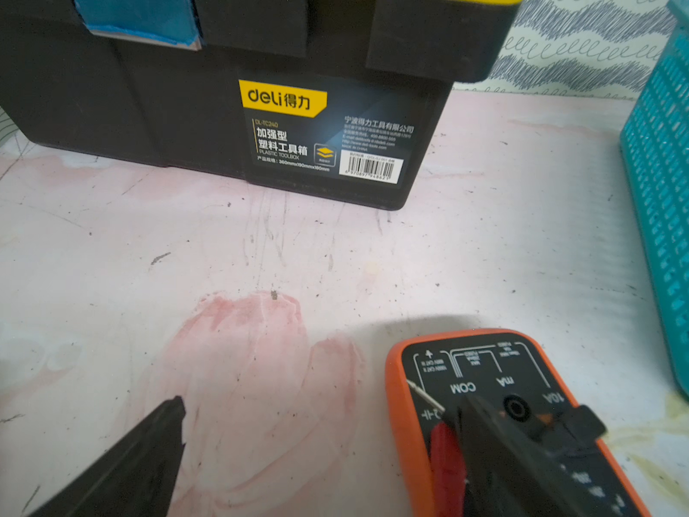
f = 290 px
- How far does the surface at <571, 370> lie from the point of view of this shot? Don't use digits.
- One hundred seventy-seven millimetres
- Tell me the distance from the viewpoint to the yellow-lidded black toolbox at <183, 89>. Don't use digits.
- One hundred seventy-three millimetres
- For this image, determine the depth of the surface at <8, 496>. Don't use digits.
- One hundred fourteen millimetres
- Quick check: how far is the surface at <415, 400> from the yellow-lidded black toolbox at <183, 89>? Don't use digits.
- Two hundred nine millimetres
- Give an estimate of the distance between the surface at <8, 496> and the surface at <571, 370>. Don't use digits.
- Two hundred eighty millimetres
